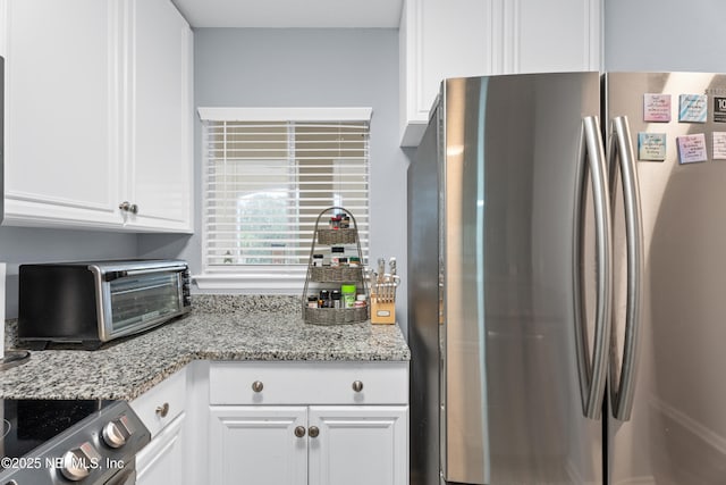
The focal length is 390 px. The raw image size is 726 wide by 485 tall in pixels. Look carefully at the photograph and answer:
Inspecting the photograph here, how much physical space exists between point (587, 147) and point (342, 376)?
1075 mm

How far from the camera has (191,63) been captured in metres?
2.09

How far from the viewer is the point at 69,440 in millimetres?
771

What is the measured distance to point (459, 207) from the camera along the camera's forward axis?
3.69 ft

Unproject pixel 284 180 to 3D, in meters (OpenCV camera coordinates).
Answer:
(-0.43, -0.34, 2.16)

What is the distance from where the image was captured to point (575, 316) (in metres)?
1.04

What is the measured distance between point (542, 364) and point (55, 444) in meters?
1.13

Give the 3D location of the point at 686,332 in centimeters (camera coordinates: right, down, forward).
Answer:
(84, 23, 102)

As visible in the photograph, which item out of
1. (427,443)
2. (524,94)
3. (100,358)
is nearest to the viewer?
(524,94)

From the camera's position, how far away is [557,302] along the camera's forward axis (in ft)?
3.50

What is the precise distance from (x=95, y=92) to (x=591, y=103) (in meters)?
1.58

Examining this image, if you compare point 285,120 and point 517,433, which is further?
point 285,120

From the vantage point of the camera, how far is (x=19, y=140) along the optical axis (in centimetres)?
108

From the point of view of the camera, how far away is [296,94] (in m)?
2.15

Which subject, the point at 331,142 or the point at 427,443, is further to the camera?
the point at 331,142

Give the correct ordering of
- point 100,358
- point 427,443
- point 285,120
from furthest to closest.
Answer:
point 285,120 > point 427,443 > point 100,358

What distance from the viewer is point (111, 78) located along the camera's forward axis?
1451mm

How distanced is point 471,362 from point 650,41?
4.61 ft

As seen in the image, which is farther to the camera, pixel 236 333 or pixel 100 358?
pixel 236 333

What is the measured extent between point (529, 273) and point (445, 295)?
0.77 ft

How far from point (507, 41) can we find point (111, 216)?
174 centimetres

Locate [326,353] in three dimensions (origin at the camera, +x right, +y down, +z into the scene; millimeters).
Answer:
(-133, 401, 1421)

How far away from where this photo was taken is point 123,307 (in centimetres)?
146
